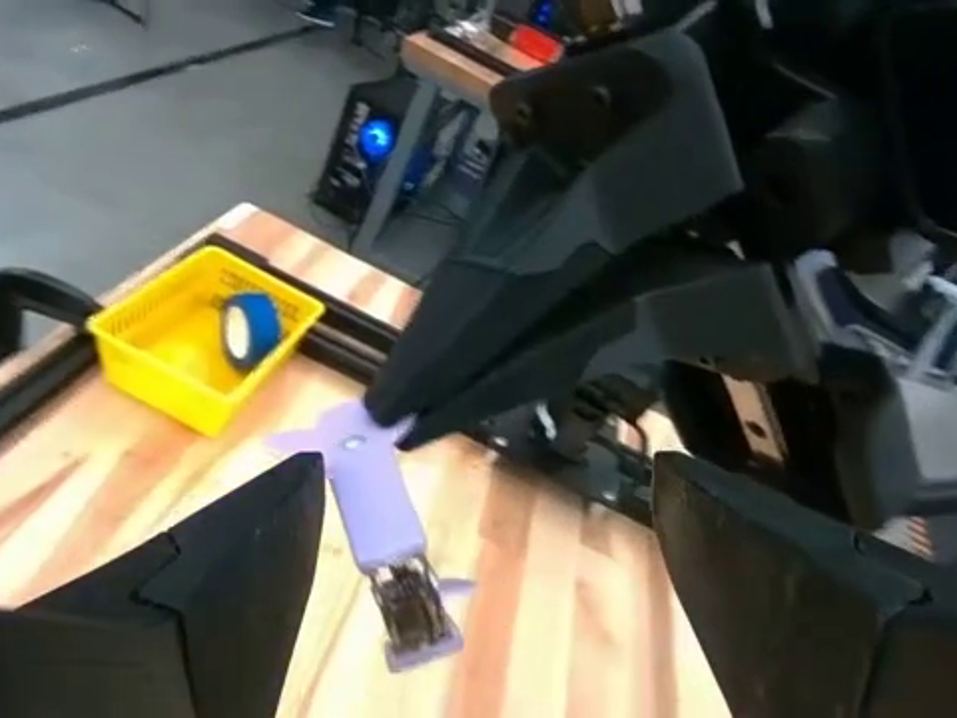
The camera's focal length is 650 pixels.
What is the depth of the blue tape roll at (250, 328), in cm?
50.9
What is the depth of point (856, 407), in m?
0.140
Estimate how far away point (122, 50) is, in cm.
288.7
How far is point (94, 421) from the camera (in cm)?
44.2
